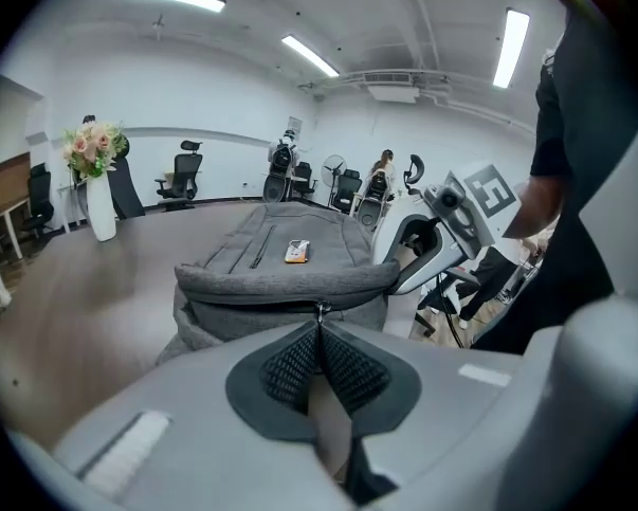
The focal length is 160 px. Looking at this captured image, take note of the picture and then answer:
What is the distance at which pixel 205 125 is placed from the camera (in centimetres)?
198.6

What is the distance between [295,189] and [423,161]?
3.125 meters

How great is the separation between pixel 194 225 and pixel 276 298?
468 millimetres

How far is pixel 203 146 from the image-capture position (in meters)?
2.210

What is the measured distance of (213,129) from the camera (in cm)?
212.9

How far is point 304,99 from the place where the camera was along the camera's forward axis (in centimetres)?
304.8

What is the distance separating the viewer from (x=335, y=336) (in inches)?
3.56

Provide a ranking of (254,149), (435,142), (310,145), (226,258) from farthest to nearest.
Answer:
(310,145) → (254,149) → (435,142) → (226,258)

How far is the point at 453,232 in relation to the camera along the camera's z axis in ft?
0.485

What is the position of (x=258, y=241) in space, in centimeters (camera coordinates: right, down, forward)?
(-12.0, -2.7, 30.3)

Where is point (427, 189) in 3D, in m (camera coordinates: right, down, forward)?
(0.127, -0.075, 0.156)

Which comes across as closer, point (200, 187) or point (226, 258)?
point (226, 258)

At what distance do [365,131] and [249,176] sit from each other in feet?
9.604

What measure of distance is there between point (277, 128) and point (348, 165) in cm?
194.4

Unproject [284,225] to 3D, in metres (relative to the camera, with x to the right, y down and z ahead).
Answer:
(-0.082, -0.070, 0.366)

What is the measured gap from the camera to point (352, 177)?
320.8 cm

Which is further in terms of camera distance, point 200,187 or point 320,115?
point 320,115

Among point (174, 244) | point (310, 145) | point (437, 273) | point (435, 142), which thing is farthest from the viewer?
point (310, 145)

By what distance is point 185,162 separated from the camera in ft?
5.173

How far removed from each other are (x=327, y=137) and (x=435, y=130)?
2.616 metres

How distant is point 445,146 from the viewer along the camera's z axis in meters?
2.184

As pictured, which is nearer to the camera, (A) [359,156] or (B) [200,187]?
(B) [200,187]

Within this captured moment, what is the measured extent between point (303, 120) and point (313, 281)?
4881 millimetres
